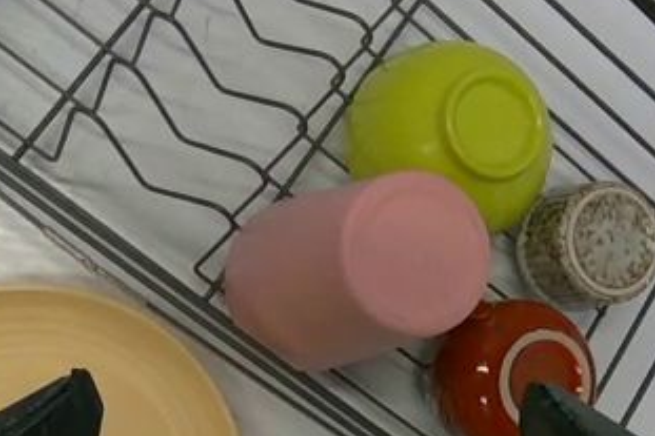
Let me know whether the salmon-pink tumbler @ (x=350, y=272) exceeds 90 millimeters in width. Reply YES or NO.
NO
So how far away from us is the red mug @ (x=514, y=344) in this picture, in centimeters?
Estimated at 38.7 centimeters.
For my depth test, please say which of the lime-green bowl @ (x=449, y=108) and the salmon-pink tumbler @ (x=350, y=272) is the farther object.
The lime-green bowl is farther.
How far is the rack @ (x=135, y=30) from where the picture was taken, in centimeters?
Around 42.1 centimeters.
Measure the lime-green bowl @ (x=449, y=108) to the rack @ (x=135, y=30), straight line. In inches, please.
Roughly 6.6 inches.
